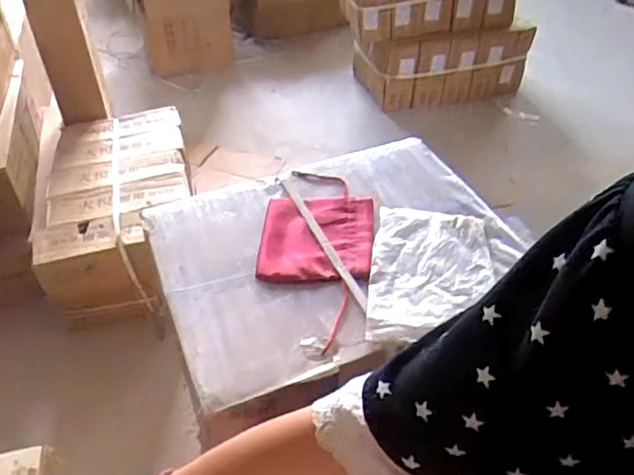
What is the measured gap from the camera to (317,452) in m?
0.334

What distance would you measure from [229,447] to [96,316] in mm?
1488

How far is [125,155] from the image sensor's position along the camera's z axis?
6.154ft

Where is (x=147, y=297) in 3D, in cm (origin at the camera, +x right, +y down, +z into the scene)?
(-50.5, 17.8, 171.6)

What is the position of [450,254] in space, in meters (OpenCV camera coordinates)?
(0.175, 0.022, 0.758)

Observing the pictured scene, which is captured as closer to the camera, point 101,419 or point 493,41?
point 101,419

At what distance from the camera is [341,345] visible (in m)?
0.660

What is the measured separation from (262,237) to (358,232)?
133 mm

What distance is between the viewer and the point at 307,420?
0.346 meters

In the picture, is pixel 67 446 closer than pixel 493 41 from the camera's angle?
Yes

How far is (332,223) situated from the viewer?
0.818 metres

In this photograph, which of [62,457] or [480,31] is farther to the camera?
[480,31]

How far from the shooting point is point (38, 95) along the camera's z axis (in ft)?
7.120

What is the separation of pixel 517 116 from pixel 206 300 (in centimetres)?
221.7

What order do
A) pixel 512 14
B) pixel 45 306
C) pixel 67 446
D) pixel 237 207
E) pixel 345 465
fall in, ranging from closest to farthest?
pixel 345 465 < pixel 237 207 < pixel 67 446 < pixel 45 306 < pixel 512 14

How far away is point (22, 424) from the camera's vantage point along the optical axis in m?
1.471

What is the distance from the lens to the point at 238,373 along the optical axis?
2.088 feet

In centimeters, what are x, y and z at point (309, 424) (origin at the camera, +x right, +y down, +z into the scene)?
(-0.4, 11.1, 34.3)

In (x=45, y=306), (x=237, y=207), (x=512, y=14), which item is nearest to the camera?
(x=237, y=207)

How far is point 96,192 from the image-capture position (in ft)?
5.715

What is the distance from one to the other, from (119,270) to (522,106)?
1897mm

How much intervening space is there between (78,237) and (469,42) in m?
1.684

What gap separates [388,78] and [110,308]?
147.5 cm
